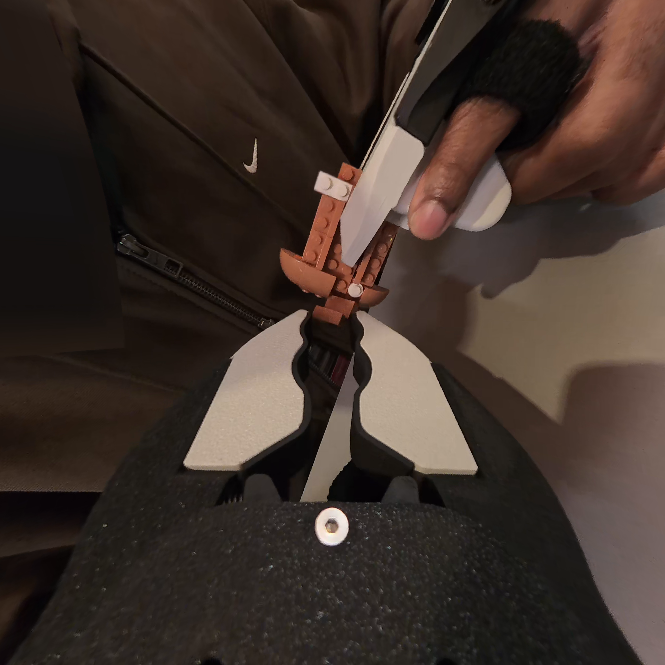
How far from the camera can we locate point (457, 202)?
0.104m

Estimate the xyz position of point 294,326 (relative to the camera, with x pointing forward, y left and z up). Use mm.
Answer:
(113, 15, 2)

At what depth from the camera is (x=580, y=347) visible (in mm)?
143

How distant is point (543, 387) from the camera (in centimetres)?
14.7

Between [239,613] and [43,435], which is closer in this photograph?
[239,613]

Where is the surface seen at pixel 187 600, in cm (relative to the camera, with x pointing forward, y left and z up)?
(4.1, 2.1, -4.0)

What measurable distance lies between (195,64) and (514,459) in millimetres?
278

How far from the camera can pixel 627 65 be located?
0.082 meters

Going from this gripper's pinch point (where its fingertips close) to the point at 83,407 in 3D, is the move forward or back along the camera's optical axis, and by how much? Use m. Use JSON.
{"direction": "forward", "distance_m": 0.026}

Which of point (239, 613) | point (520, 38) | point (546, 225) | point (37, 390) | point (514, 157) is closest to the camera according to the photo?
point (239, 613)

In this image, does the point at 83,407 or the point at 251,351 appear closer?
the point at 251,351

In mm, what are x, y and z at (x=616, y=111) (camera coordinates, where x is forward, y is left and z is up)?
(85, -86, 67)

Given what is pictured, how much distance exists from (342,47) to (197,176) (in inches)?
7.26

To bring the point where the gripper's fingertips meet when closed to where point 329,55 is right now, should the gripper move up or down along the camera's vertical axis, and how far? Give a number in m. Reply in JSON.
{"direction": "up", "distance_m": 0.233}

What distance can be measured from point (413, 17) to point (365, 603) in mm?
354

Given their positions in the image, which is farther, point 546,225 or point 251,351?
point 546,225

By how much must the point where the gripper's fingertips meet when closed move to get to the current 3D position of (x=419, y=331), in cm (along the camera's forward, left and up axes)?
(7.1, -6.7, -0.8)

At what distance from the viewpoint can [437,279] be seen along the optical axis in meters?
0.222

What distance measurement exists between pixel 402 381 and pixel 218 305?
0.542 feet

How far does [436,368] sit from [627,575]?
0.371ft

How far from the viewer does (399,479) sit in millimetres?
61

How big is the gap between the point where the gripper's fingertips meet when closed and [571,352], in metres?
0.126

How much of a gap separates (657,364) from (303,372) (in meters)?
0.154

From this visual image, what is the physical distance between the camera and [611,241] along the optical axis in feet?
0.496

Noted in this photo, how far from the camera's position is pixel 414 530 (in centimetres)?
5.0

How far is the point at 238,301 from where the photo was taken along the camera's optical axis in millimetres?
215

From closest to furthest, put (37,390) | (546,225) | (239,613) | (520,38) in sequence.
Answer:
(239,613) → (520,38) → (37,390) → (546,225)
